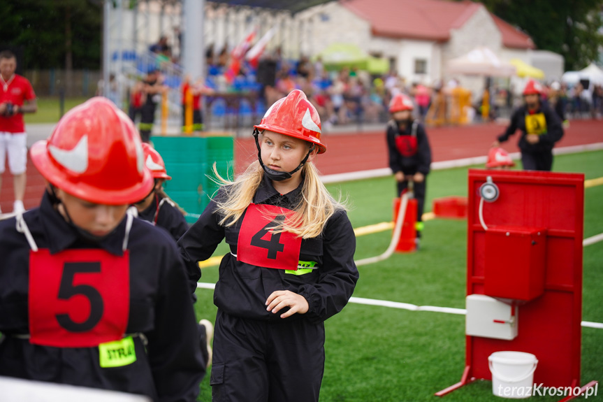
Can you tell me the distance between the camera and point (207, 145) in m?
10.3

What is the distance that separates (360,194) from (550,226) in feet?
35.0

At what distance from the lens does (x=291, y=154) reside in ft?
11.8

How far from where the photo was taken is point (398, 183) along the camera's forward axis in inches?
422

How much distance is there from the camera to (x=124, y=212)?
2311 millimetres

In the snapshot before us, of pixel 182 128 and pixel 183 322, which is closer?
pixel 183 322

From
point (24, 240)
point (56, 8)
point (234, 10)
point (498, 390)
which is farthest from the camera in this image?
point (234, 10)

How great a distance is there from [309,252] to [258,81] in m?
25.5

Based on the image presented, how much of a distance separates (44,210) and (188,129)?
20.1 metres

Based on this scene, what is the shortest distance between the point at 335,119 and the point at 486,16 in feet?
99.4

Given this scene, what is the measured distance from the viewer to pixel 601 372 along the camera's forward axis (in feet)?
18.6

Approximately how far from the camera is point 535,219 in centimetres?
527

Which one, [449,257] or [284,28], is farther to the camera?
[284,28]

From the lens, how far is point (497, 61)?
41.7 metres

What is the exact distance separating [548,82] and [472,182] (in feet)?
184

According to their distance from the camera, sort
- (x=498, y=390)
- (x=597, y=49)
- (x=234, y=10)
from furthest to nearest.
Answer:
(x=597, y=49)
(x=234, y=10)
(x=498, y=390)

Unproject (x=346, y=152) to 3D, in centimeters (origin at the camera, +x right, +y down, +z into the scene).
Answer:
(141, -152, 2400)

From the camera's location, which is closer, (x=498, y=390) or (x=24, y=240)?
(x=24, y=240)

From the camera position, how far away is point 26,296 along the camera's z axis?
2273 mm

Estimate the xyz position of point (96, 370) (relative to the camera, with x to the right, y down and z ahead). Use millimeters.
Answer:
(-603, 498, 2279)

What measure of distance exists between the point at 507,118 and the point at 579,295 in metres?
45.2

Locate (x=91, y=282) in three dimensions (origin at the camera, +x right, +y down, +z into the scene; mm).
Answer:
(-624, 243, 2295)

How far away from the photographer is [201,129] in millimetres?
22641
